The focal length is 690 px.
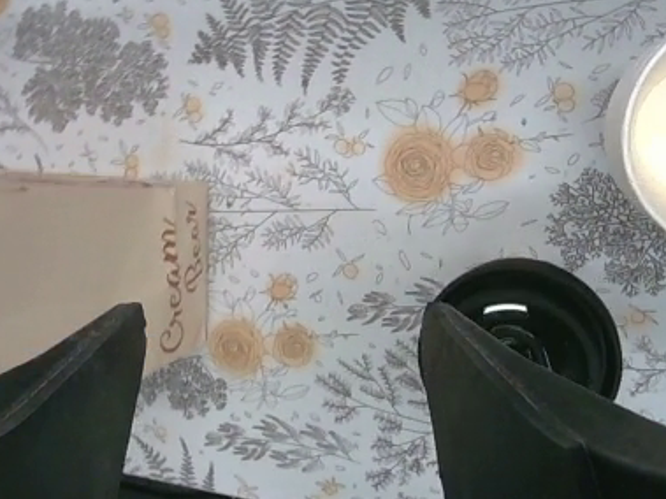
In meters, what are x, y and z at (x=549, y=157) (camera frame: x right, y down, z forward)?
(0.120, -0.051, 0.391)

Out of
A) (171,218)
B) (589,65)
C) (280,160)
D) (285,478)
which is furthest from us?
(285,478)

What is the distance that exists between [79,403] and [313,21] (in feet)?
1.16

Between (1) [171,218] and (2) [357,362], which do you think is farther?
(2) [357,362]

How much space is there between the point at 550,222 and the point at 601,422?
0.32 metres

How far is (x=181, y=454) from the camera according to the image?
49.0cm

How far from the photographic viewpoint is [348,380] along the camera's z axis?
44.5 centimetres

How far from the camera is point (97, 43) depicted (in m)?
0.46

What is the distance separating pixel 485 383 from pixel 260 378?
14.66 inches

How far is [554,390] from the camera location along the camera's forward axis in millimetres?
98

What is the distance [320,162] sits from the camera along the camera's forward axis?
429 millimetres

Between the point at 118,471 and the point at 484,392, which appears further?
the point at 118,471

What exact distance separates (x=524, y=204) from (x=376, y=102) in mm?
104

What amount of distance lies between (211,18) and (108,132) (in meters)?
0.11

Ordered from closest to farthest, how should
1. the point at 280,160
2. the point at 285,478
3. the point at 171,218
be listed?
the point at 171,218, the point at 280,160, the point at 285,478

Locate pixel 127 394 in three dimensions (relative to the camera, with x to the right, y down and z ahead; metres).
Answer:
(-0.041, 0.029, 0.136)

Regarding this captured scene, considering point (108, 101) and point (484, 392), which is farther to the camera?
point (108, 101)

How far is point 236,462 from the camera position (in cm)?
47.8

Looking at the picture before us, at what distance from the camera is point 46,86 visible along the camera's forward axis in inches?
18.82

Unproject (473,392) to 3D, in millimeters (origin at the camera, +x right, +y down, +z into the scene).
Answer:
(22, 23, 111)

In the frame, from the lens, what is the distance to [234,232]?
0.45 meters

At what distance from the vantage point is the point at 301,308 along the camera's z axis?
0.45 m

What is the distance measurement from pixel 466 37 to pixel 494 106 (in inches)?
1.65
